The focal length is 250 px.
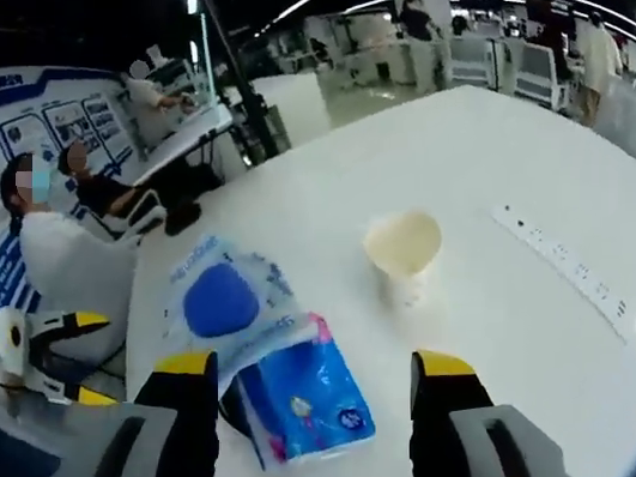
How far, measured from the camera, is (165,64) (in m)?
3.133

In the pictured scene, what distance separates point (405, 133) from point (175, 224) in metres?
0.552

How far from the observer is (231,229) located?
1.424 feet

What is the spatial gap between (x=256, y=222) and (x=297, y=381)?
11.57 inches

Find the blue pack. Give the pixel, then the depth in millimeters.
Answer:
(307,399), 174 millimeters

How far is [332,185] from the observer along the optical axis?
438mm

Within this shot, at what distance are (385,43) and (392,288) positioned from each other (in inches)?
187.15

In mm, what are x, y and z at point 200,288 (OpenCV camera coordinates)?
(-126, 54, 249)

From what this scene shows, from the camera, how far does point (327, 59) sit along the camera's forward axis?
408.7 cm

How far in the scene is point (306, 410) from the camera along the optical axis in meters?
0.167

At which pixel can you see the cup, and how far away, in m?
(405,248), 0.208 m

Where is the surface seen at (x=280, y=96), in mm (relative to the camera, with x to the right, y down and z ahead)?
(-273, -1082, 1702)

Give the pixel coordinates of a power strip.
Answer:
(564,266)

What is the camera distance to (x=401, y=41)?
2.821 m

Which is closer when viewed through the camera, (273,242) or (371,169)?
(273,242)

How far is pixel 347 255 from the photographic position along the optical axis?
1.036 ft

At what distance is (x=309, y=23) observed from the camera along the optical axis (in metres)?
3.595

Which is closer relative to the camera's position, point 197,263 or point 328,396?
point 328,396

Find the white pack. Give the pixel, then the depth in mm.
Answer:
(223,302), 222 mm

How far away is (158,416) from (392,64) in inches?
177.68
